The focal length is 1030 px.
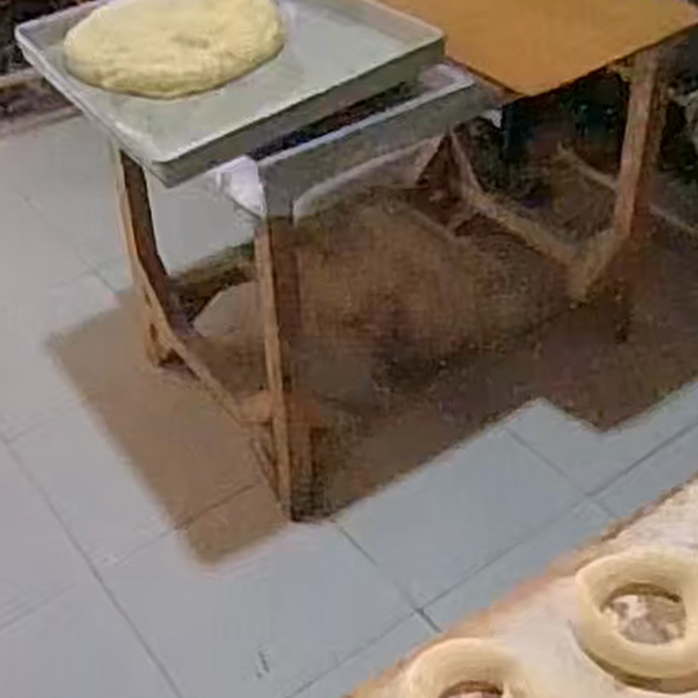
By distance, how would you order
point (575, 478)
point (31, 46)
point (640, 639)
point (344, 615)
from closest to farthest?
1. point (640, 639)
2. point (31, 46)
3. point (344, 615)
4. point (575, 478)

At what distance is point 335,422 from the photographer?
6.532 feet

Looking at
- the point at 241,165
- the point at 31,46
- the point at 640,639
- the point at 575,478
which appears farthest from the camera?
the point at 575,478

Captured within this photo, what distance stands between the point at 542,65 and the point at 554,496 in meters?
0.840

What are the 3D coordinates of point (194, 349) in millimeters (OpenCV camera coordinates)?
(-315, 0, 2083)

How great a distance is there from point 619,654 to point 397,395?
1.481 m

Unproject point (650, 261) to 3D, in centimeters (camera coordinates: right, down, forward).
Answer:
(61.1, -17.7, 213.6)

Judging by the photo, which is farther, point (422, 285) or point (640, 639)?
point (422, 285)

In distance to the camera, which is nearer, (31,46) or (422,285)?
(31,46)

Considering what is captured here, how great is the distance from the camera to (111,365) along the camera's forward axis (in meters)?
2.256

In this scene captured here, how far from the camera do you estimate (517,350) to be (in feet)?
7.087

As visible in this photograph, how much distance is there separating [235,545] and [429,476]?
399mm

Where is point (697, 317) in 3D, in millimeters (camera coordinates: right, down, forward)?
(710, -65, 2152)

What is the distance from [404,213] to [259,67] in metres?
0.803

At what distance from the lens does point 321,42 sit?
5.668ft

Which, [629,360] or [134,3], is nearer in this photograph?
[134,3]

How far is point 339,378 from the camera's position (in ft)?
6.553

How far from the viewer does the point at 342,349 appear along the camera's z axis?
1.996 m

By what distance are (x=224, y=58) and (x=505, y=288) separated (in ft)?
2.727

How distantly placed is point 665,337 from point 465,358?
1.374ft

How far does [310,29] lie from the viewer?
68.39 inches

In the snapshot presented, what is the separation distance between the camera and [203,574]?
1.922 m

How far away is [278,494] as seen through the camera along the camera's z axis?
75.60 inches
